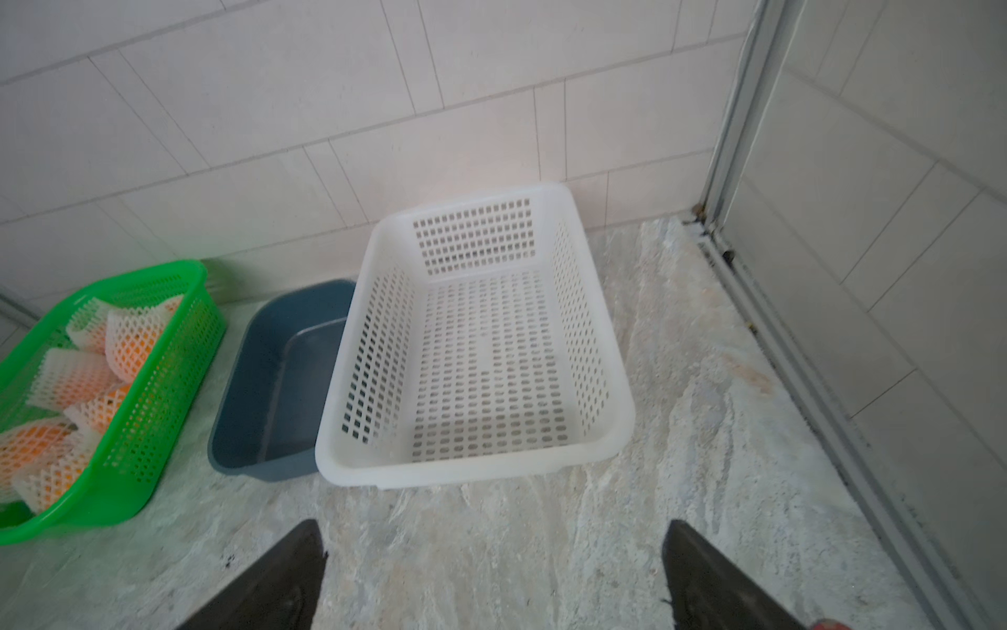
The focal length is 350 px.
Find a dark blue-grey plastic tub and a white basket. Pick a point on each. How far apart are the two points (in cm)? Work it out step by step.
Dark blue-grey plastic tub: pixel (267, 423), depth ~ 45.8 cm
White basket: pixel (480, 386), depth ~ 42.2 cm
Offset across the image ~ 28.0 cm
Depth offset = 45.8 - 42.2 = 3.6 cm
Total distance = sqrt(offset across the image**2 + depth offset**2) = sqrt(28.0**2 + 3.6**2) = 28.2 cm
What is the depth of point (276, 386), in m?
0.489
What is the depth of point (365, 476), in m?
0.279
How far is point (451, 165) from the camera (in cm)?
49.0
